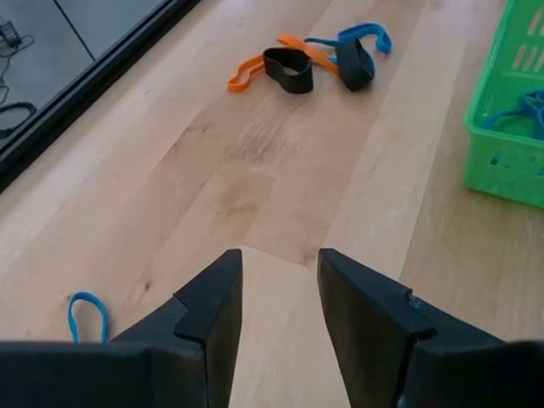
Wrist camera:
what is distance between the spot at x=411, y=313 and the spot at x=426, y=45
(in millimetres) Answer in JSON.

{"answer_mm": 325}

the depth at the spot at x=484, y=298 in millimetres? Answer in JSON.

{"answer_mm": 195}

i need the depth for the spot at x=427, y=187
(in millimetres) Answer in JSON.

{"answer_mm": 241}

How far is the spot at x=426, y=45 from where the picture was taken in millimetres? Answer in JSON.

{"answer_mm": 331}

